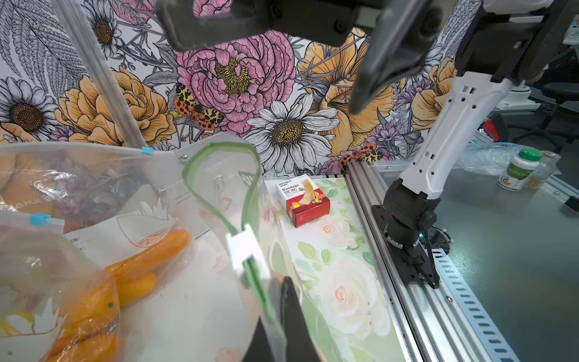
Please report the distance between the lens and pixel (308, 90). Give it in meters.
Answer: In camera coordinates, pixel (308, 90) has a depth of 0.608 meters.
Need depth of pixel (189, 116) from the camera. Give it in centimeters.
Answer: In this image, the depth of pixel (189, 116) is roughly 65.8 centimeters.
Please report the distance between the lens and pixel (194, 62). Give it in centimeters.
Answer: Pixel (194, 62) sits 57.1 centimeters from the camera.
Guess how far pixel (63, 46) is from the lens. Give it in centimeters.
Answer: Pixel (63, 46) lies at roughly 49.7 centimeters from the camera.
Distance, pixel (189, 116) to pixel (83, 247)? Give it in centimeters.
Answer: The direct distance between pixel (189, 116) and pixel (83, 247) works out to 44.2 centimeters.
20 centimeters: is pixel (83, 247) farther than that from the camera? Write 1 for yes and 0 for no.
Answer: 1
